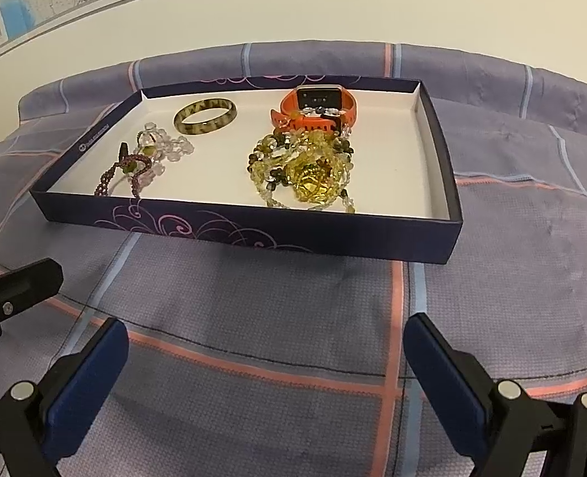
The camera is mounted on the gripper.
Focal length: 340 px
**What's the camera depth reading for the spot at pixel (390, 161) (cm)? Just the number.**
23.5

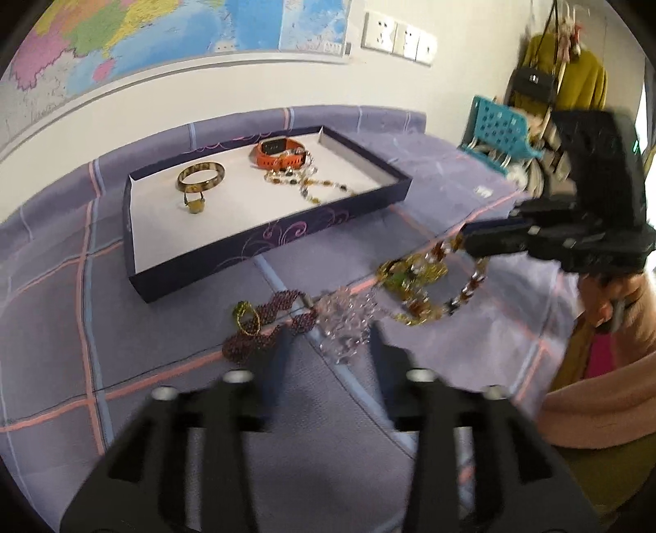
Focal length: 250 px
**What's the camera depth reading for the spot at pixel (173, 379) (cm)? Just the number.**
12.5

